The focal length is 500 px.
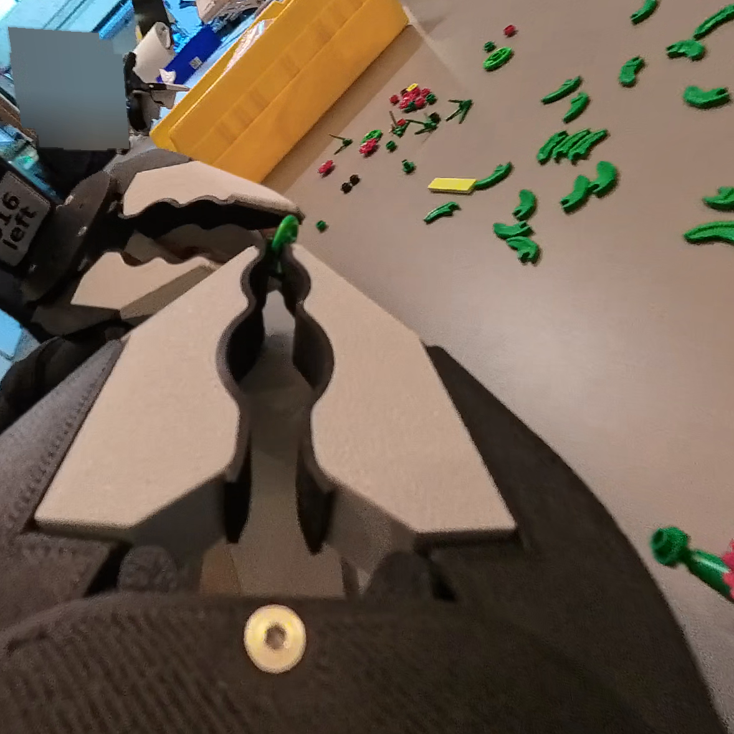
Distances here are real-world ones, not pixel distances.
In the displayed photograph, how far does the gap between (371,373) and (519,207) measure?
167 mm

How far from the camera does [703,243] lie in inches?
6.75

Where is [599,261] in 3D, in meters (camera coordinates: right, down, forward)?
(0.079, -0.040, 0.190)

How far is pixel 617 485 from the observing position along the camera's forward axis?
148 mm

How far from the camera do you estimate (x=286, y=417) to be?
24.5 cm

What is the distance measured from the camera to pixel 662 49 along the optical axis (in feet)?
0.769

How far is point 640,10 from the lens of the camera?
0.842 ft

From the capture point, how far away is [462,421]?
3.35 inches

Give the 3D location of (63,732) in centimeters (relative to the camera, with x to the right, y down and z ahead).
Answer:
(-2.7, 3.1, 4.5)

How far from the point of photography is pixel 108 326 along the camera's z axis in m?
0.177

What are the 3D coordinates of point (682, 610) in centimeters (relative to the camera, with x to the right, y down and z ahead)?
(6.3, 4.8, 12.9)

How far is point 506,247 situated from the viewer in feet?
0.728

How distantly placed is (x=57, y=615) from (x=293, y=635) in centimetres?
2.4

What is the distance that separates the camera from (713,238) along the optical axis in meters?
0.170
